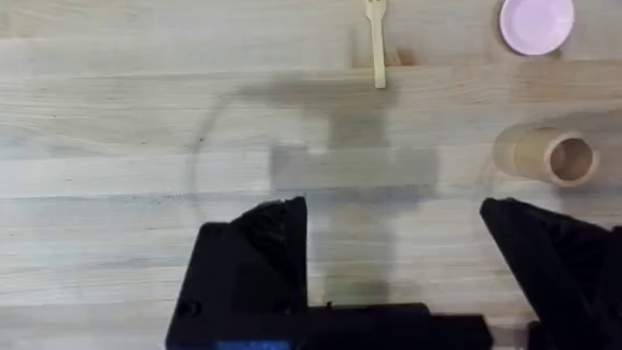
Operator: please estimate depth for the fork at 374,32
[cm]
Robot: 43.2
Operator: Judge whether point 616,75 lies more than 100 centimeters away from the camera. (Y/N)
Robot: N
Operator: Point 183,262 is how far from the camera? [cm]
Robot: 46.9
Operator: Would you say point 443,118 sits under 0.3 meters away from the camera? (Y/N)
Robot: N
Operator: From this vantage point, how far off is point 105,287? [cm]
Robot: 47.3
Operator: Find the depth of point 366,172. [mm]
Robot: 455
